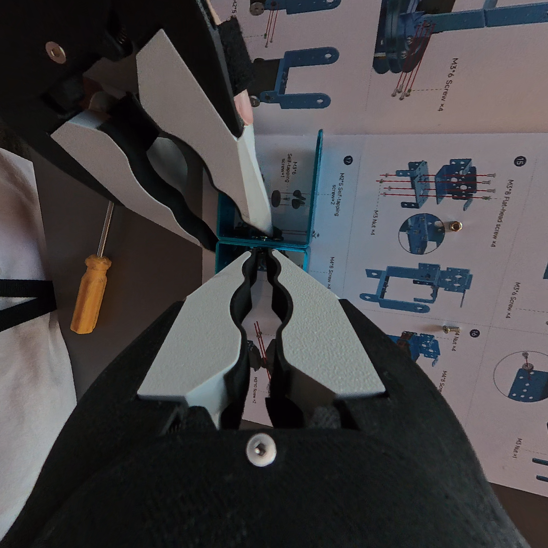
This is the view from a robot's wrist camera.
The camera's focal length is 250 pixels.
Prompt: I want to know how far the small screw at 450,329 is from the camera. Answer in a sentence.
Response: Seen from the camera, the small screw at 450,329 lies at a depth of 6.2 inches.

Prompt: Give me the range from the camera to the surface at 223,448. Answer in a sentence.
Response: The surface at 223,448 has a depth from the camera of 2.0 inches.

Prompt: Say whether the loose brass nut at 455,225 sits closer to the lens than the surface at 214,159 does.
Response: nope

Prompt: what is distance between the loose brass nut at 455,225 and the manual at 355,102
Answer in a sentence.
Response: The distance from the loose brass nut at 455,225 to the manual at 355,102 is 3.5 inches.

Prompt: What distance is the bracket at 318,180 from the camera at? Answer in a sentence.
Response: The bracket at 318,180 has a depth from the camera of 6.1 inches.

